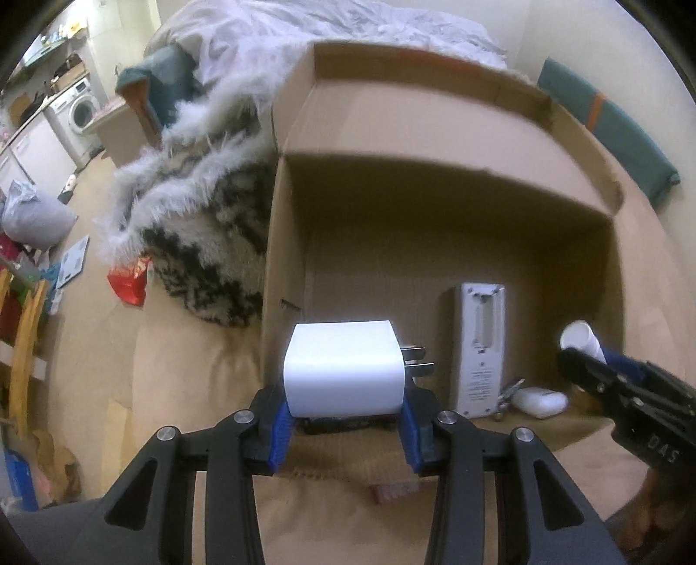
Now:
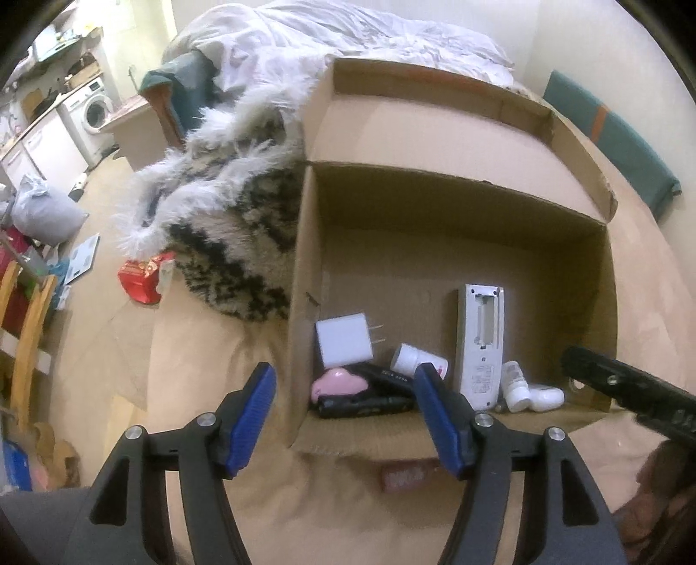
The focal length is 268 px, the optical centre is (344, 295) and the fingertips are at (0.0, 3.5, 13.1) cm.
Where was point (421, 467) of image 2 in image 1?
[416, 480]
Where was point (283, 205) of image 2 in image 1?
[259, 203]
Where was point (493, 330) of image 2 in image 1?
[492, 332]
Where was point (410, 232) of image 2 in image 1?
[401, 227]
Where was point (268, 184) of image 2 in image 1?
[242, 180]
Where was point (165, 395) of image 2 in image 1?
[150, 405]
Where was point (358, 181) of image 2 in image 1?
[340, 173]
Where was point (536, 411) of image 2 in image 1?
[537, 418]
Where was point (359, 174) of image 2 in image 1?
[340, 165]
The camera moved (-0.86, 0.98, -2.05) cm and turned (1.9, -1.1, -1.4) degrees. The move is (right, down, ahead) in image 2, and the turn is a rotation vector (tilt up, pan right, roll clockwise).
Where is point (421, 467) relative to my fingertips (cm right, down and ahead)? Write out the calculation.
In image 1: (416, 480)
Lens distortion: too large to triangulate
Depth ≈ 19.8 cm
Right of the camera ≈ 6.9 cm
Down from the camera ≈ 15.6 cm
Offset = (right, down, depth) - fingertips = (6.9, 15.6, 19.8) - (0.0, 3.5, 13.1) = (6.9, 12.1, 6.7) cm
Would the fingertips close on that exact spot? no
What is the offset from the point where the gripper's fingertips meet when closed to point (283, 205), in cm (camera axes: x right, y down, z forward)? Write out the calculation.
In image 1: (259, 203)
Lens distortion: too large to triangulate
Depth ≈ 22.5 cm
Right of the camera ≈ -5.5 cm
Down from the camera ≈ -8.0 cm
Offset = (right, down, depth) - fingertips = (-5.5, -8.0, 22.5) - (0.0, 3.5, 13.1) = (-5.5, -11.5, 9.4) cm
Would the fingertips close on that exact spot? no
